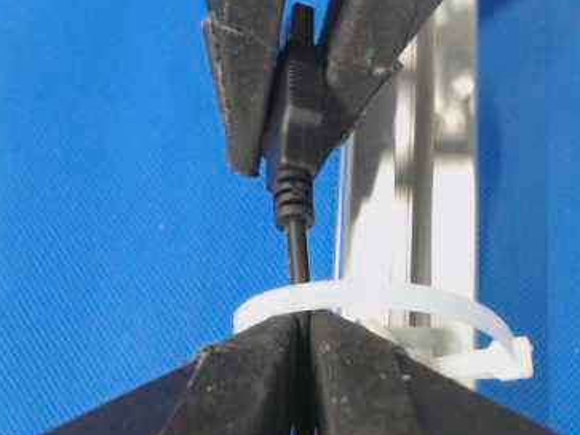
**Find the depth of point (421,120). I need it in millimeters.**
237 millimeters

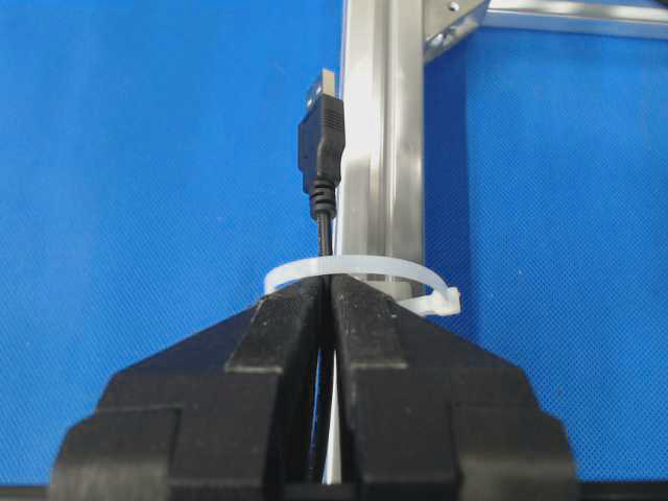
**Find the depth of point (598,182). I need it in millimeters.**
267 millimeters

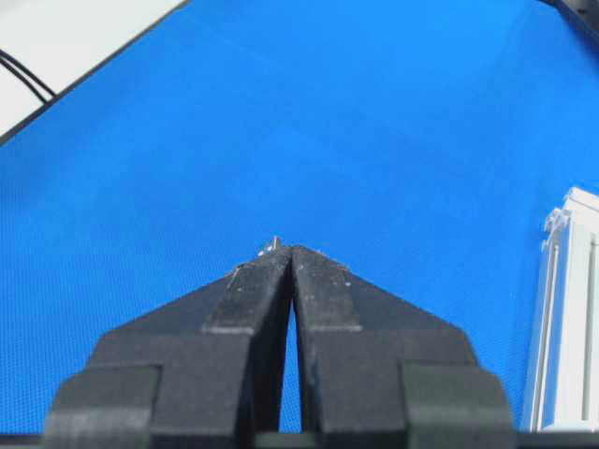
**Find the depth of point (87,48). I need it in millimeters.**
359 millimeters

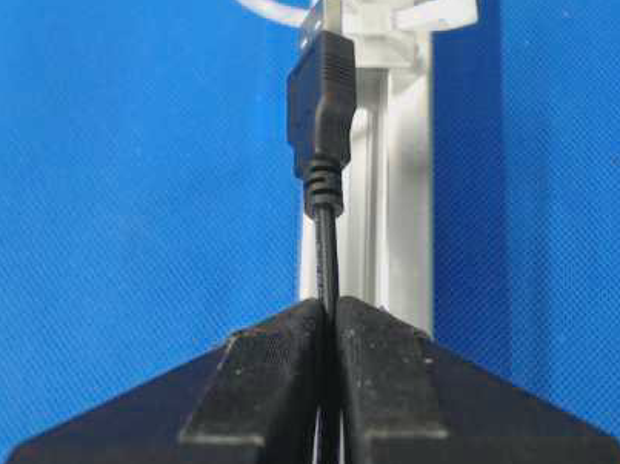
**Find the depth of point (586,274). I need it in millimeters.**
248 millimeters

